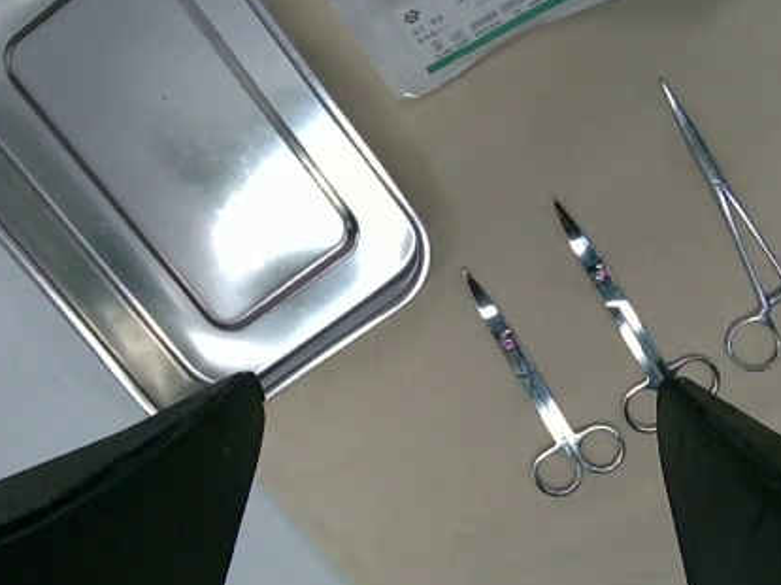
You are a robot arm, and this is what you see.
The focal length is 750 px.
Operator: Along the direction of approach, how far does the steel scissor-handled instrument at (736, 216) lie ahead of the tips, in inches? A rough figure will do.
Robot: 7 inches
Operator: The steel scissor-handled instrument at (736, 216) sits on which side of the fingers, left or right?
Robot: Right
